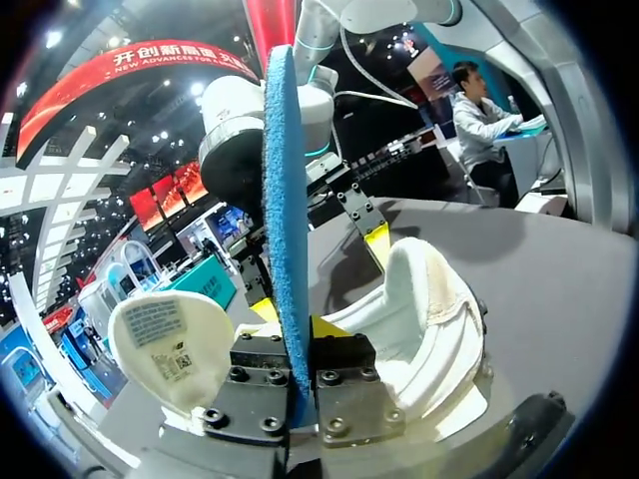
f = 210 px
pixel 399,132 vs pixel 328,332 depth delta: 7.0 feet
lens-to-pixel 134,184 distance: 16.1 feet
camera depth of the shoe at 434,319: 0.2 feet
